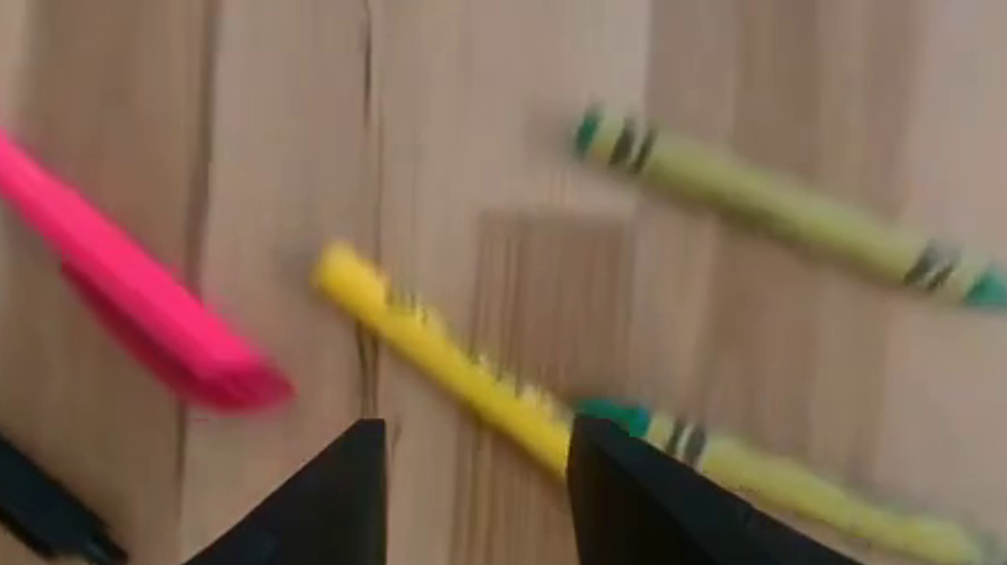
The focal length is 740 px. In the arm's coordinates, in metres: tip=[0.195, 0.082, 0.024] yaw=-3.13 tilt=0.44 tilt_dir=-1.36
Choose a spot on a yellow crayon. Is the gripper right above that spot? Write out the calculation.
Yellow crayon: pixel (426, 353)
Going straight down, the gripper lands at: (479, 428)
Gap right in the image ≈ -0.011 m
Gap up in the image ≈ 0.014 m
Image right, in the arm's axes = (cos(yaw), sin(yaw)) = (cos(-3.13), sin(-3.13)) = (-1.000, -0.012)
Image up, in the arm's axes = (-sin(yaw), cos(yaw)) = (0.012, -1.000)
Move = gap right × image right + gap up × image up = -0.011 × (-1.000, -0.012) + 0.014 × (0.012, -1.000) = (0.011, -0.014) m
New position = tip + move = (0.195, 0.082) + (0.011, -0.014) = (0.206, 0.068) m
Distance to move = √(0.011² + (-0.014)²) = 0.018 m
Lined up (within 0.02 m)? 0.018 < 0.02, so yes
